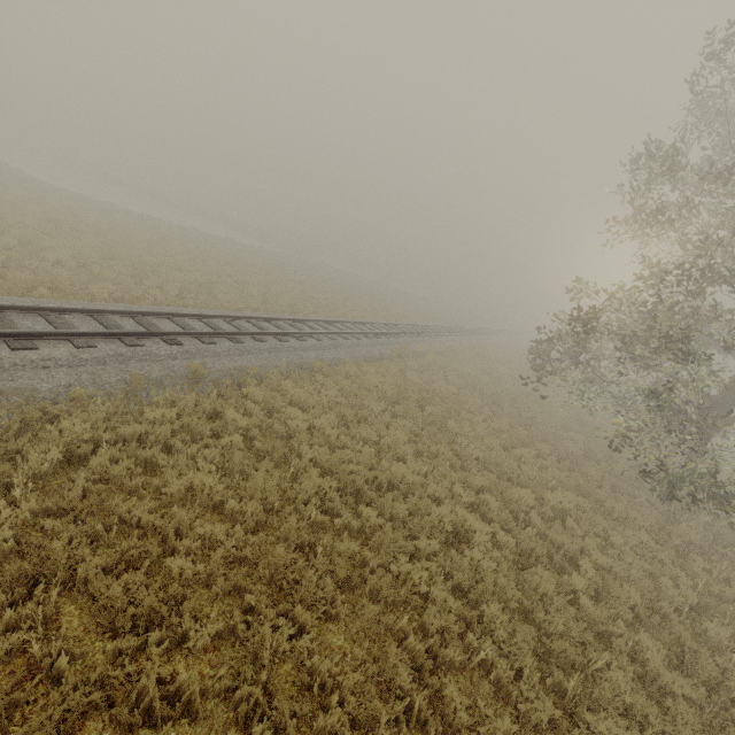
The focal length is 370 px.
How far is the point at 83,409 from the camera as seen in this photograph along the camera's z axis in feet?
23.4

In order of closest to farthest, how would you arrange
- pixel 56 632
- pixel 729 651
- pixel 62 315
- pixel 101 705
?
pixel 101 705 < pixel 56 632 < pixel 729 651 < pixel 62 315

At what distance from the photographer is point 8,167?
3238cm

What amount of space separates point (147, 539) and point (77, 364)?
4.68 m

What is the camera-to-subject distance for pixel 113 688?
380 cm

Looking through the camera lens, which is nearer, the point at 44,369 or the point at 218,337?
the point at 44,369

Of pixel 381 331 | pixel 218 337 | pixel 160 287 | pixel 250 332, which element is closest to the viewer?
pixel 218 337

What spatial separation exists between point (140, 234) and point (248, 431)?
70.2ft

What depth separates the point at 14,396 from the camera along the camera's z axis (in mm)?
6473

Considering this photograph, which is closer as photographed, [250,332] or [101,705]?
[101,705]

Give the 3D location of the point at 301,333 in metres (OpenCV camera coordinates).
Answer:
(-2.75, -1.41, 15.33)

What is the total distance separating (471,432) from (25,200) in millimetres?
27258

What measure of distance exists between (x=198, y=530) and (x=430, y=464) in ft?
20.8

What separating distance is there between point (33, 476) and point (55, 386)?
7.29ft

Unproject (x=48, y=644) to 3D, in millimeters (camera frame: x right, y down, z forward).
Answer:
(-3386, 2947, 3904)

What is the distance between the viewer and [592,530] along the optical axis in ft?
32.5

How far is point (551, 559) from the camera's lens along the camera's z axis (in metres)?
8.41

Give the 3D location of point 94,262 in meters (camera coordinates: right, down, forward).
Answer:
(-11.89, -4.58, 16.02)

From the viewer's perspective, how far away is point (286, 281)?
28125 millimetres

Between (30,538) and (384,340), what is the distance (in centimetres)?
1694

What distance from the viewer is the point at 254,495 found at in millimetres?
6695

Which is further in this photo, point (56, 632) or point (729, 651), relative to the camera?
point (729, 651)

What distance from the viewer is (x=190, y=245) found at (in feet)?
96.8
